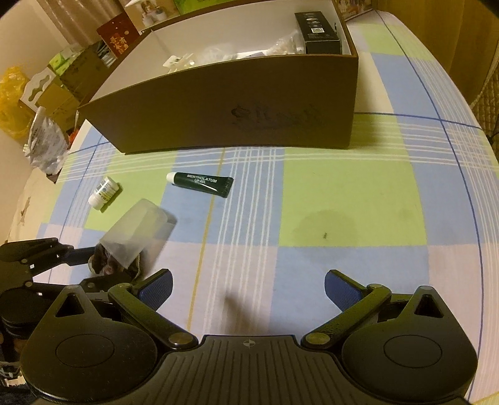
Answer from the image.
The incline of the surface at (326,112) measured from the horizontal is 88°.
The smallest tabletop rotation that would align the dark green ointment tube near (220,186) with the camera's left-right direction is 12°.
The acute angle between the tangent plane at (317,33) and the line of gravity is 86°.
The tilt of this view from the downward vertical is 31°.
